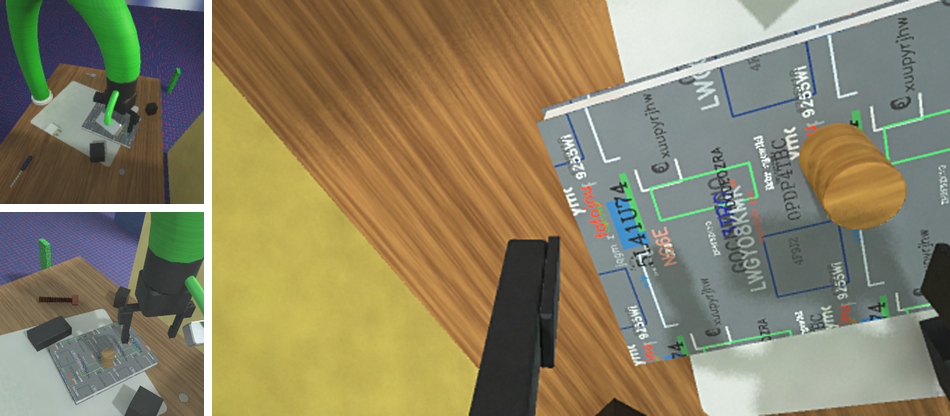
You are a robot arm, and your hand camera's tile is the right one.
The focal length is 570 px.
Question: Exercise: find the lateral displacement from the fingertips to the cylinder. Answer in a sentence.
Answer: To be in line with the cylinder, the fingertips should slide 0.05m to the right.

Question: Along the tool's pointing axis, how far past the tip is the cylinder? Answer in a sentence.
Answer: The forward offset of the cylinder from the gripper's fingertips along the tool axis is 0.07m.

